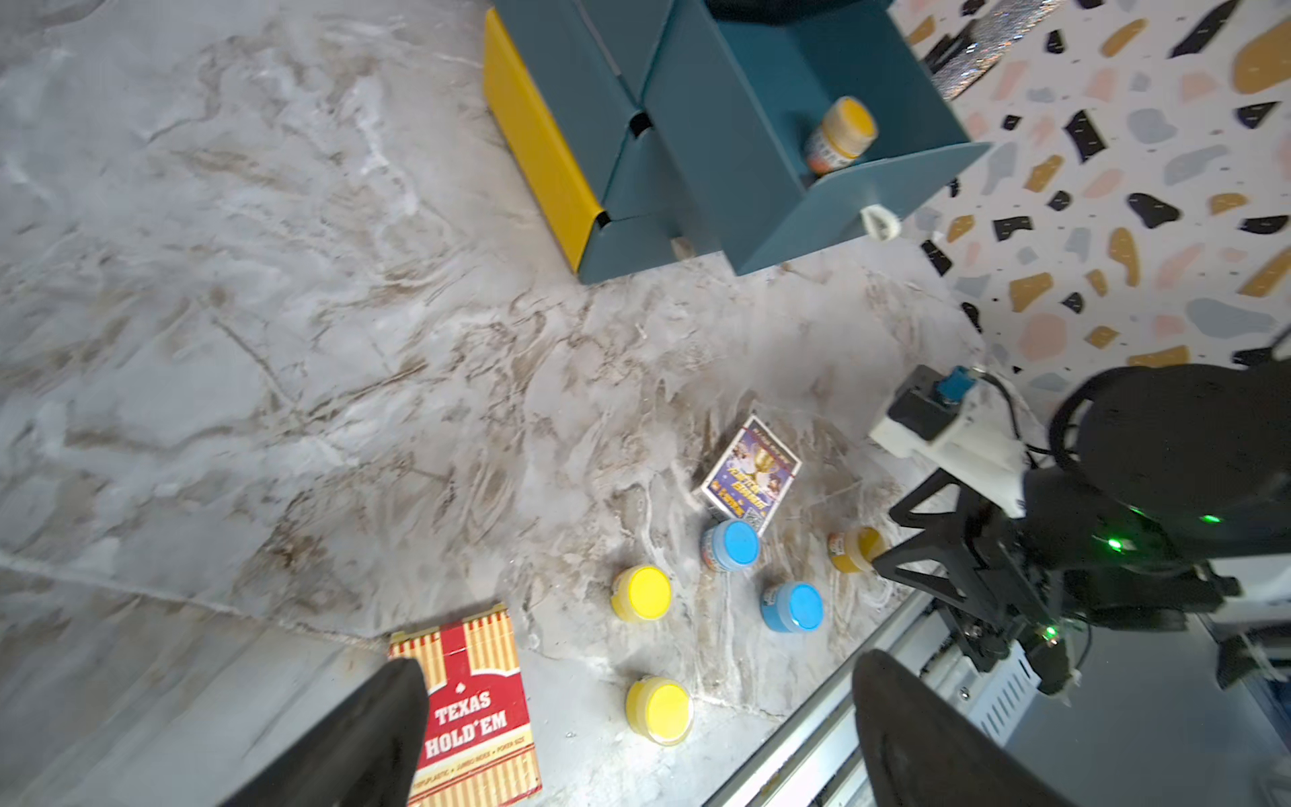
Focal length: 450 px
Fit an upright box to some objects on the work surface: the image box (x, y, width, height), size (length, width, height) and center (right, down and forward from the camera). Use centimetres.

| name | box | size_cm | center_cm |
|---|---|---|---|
| blue-lidded jar | [701, 519, 59, 52] | [3.4, 3.0, 3.2] | [6.1, 10.3, 34.0] |
| blue-lidded jar | [760, 581, 64, 52] | [3.2, 2.9, 3.2] | [10.8, 14.5, 34.1] |

